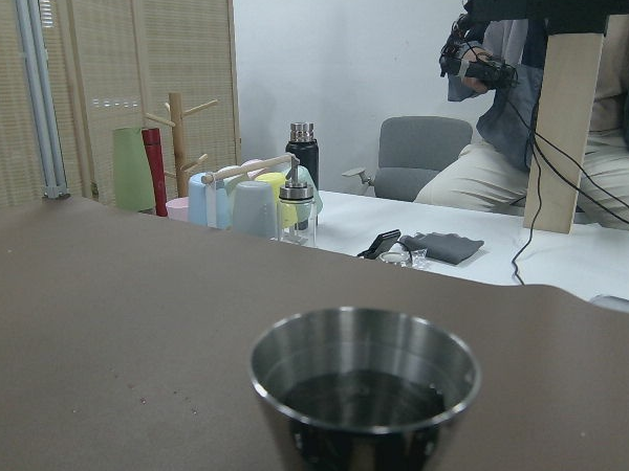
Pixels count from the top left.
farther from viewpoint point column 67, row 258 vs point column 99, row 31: Point column 99, row 31
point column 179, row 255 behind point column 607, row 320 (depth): 7 in
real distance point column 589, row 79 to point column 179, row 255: 33 in
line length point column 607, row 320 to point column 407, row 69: 85 in
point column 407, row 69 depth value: 95 in
